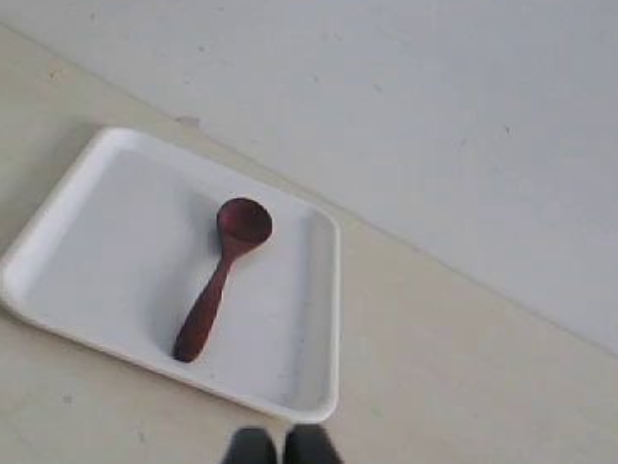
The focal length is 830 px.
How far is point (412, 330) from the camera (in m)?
0.58
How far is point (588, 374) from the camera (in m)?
0.64
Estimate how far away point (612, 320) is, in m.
0.67
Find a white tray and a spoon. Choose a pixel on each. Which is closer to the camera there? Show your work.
White tray: pixel (109, 266), depth ≈ 49.1 cm
Spoon: pixel (244, 222), depth ≈ 57.4 cm
Comparison: 49.1 < 57.4
Closer to the camera: white tray
